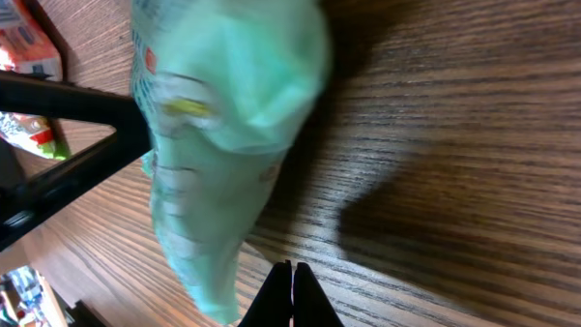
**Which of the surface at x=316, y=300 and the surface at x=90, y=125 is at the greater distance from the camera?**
surface at x=90, y=125

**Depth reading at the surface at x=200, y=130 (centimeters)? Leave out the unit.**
7.4

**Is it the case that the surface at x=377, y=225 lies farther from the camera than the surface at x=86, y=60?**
no

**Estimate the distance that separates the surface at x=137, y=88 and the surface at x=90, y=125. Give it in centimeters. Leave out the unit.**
14.7

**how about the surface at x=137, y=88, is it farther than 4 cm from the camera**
yes

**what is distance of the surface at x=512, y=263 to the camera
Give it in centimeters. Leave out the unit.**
6.9

